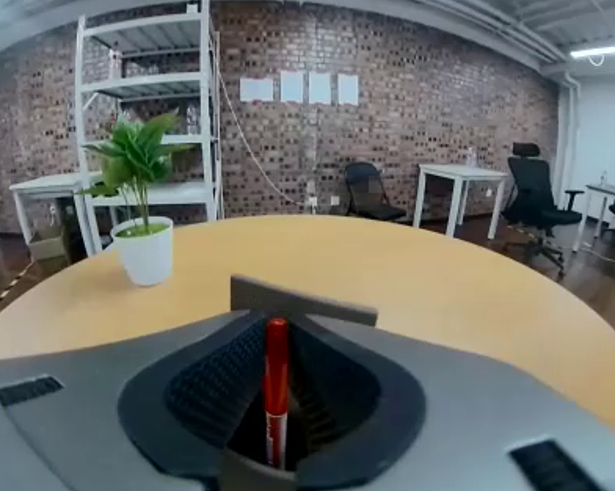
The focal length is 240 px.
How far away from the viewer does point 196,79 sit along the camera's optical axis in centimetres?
114.0

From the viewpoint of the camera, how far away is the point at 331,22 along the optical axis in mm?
1582

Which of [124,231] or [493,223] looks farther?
[493,223]

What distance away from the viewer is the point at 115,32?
852mm

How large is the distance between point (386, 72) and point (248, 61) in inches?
52.70

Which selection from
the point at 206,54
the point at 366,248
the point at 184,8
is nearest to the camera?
the point at 366,248

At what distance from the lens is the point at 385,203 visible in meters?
2.199

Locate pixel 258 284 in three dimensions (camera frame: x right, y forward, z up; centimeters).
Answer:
(-2.6, 12.8, -2.2)

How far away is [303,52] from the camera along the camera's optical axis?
5.431 feet

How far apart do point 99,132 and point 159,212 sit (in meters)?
0.976

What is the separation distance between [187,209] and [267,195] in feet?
2.500

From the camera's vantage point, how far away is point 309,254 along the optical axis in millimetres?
496

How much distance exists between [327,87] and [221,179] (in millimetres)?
1288

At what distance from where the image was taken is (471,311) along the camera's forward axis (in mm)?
324

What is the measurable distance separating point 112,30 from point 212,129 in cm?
105.5

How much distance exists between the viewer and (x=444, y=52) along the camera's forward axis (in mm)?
1903

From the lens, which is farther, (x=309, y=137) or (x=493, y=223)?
(x=493, y=223)

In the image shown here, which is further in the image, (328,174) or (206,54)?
(328,174)

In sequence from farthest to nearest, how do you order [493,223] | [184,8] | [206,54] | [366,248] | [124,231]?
[493,223]
[184,8]
[206,54]
[366,248]
[124,231]

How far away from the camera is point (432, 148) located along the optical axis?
2.301 metres

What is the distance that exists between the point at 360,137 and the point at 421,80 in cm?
96.7

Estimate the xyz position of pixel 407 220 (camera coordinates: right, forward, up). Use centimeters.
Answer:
(111.1, 255.3, 25.3)

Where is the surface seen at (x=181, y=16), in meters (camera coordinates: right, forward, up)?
(-0.772, 0.910, 1.393)
